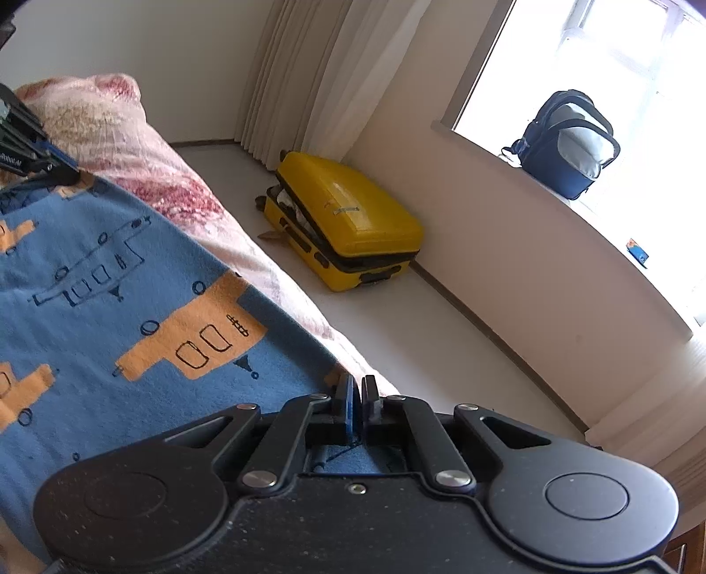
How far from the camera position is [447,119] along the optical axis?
1205 millimetres

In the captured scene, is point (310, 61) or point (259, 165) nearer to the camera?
point (310, 61)

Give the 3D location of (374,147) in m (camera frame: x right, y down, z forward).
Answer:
(0.081, -0.740, 1.466)

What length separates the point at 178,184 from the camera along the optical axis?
238mm

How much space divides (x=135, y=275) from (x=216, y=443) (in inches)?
5.68

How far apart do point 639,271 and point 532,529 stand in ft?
4.199

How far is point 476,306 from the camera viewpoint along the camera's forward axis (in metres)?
1.380

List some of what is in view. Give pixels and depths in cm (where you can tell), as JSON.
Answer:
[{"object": "dark blue backpack", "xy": [569, 141], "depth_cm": 96.3}, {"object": "floor", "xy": [419, 336], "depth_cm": 125.6}, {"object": "window sill", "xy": [607, 232]}, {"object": "yellow suitcase", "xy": [349, 221], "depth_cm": 113.5}]

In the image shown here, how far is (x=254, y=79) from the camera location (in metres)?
1.728

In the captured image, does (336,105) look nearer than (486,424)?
No

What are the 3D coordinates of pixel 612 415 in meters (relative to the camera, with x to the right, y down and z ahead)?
(0.996, 0.447, 0.943)

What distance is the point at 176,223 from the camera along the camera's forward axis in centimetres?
19.9

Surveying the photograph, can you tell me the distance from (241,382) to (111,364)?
0.067 m

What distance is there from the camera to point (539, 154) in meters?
1.093

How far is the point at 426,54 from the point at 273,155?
42.02 inches

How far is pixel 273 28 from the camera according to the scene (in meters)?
1.471

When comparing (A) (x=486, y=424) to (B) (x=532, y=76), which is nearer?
(A) (x=486, y=424)

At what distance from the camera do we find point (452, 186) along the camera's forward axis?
4.236 feet
